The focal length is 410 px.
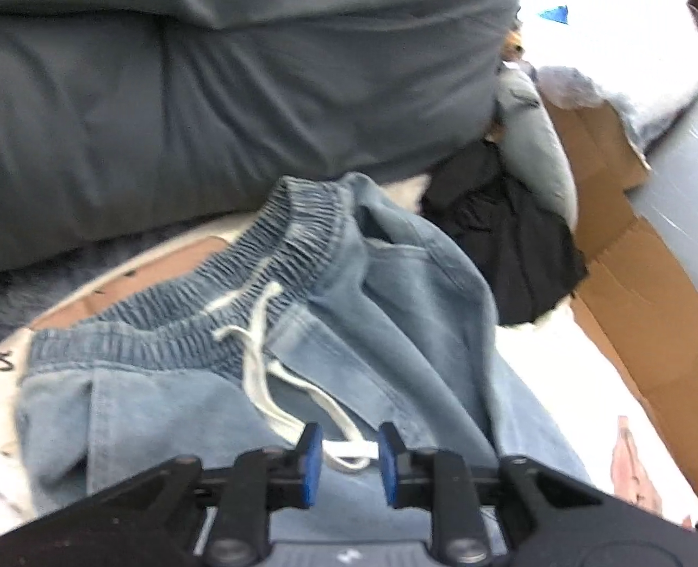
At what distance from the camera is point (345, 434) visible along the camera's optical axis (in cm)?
27.6

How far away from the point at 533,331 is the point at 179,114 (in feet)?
1.52

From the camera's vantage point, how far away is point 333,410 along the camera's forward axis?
28.0cm

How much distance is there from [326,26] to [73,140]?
224 millimetres

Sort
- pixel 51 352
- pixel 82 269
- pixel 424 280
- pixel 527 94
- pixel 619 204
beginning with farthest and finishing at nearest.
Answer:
pixel 619 204 → pixel 527 94 → pixel 424 280 → pixel 82 269 → pixel 51 352

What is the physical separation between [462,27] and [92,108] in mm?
377

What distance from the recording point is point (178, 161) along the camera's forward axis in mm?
292

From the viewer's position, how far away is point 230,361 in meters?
0.28

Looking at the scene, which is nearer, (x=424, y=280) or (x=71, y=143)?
(x=71, y=143)

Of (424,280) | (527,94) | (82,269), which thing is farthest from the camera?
(527,94)

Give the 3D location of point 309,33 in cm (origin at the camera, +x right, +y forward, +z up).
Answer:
(-3.5, 29.5, 21.7)

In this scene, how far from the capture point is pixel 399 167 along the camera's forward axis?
18.68 inches

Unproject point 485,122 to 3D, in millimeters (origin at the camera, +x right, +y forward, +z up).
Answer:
(182, 489, 223)

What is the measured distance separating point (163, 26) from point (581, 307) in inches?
30.89

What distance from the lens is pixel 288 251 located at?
1.106 ft

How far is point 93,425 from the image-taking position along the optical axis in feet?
0.56

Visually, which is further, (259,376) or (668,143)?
(668,143)

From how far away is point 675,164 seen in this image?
53.0cm

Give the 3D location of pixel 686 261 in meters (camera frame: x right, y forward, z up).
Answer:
(0.626, 0.548, 0.066)

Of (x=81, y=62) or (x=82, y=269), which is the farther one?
(x=82, y=269)

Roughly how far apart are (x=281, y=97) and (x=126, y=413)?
277 millimetres

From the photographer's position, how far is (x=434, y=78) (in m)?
0.41

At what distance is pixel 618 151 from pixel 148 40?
72.3cm
